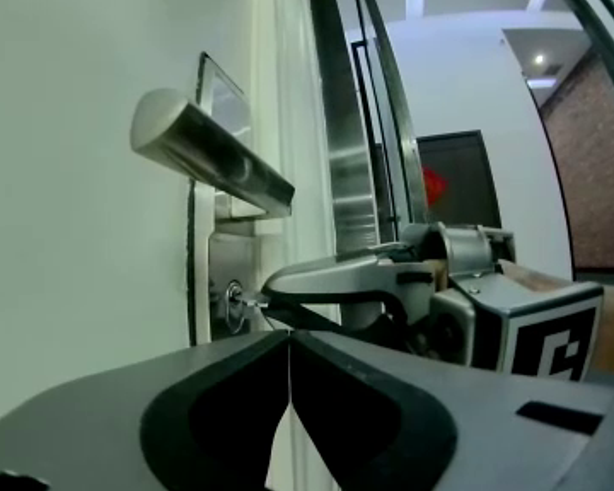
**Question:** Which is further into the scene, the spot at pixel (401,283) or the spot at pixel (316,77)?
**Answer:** The spot at pixel (316,77).

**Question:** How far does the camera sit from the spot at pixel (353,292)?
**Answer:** 0.159m.

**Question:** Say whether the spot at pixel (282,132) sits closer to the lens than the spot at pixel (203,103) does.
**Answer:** No.

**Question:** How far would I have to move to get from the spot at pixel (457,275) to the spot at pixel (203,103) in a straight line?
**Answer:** 0.212m.

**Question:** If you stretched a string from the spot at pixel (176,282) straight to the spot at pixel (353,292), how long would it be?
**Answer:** 0.111m.

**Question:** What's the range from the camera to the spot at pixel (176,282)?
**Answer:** 0.151m.

